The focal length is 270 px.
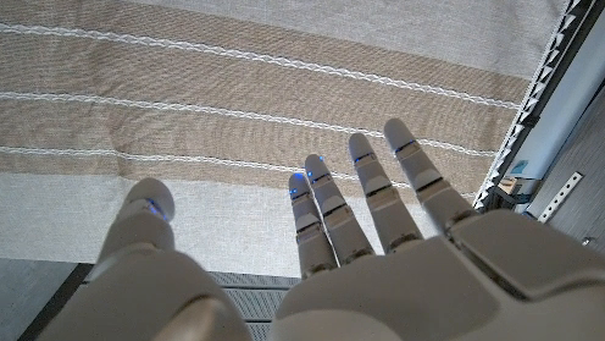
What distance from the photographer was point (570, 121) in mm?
1279

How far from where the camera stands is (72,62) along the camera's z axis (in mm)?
555

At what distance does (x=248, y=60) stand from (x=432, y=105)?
1.280 ft

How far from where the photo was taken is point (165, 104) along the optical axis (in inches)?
22.75

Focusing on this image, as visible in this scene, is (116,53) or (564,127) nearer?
(116,53)

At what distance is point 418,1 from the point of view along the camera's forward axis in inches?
19.48

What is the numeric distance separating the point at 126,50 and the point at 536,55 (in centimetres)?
79.5

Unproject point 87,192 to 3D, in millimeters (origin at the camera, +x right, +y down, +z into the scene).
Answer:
(-494, 49, 677)

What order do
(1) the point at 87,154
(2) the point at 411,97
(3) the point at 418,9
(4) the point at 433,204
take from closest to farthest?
(4) the point at 433,204 → (3) the point at 418,9 → (2) the point at 411,97 → (1) the point at 87,154

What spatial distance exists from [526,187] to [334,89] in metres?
1.55

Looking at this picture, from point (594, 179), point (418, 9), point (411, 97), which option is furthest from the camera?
point (594, 179)

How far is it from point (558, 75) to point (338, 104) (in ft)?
1.51

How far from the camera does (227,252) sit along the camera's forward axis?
75.9 centimetres

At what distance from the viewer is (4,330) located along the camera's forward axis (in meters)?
1.23

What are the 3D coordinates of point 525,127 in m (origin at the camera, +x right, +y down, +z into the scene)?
(0.512, -0.090, 0.583)

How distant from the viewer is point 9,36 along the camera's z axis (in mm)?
535

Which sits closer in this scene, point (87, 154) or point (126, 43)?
point (126, 43)

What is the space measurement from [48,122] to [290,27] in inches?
20.48

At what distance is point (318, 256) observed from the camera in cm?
11.2

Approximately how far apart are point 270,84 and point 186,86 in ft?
0.53

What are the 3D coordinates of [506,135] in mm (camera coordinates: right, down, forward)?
(478, -76, 596)

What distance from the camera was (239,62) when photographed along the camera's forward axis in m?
0.55

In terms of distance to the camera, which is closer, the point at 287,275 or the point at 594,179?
the point at 287,275
